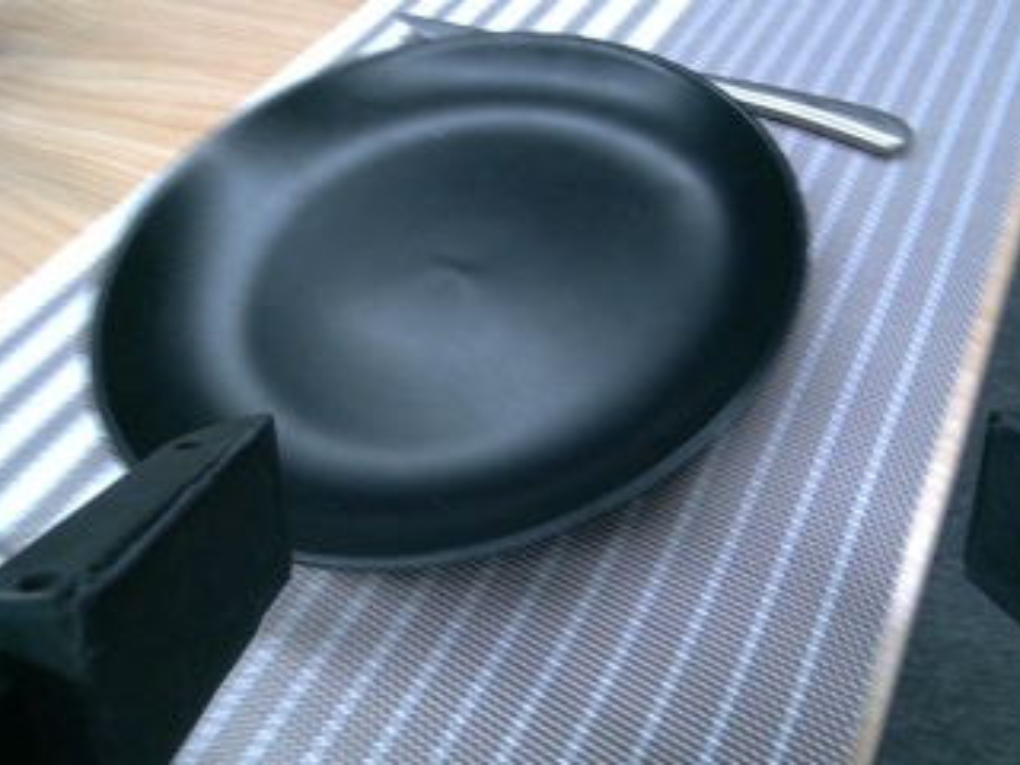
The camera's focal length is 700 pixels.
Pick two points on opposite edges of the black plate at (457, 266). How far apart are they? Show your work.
Actual size ~ 19.9 cm
Edges: (103, 398), (799, 200)
Apparent size = sqrt((799 - 103)**2 + (398 - 200)**2) = 724 px
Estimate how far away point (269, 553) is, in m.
0.080
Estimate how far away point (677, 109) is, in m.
0.239
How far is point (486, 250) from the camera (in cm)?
23.1
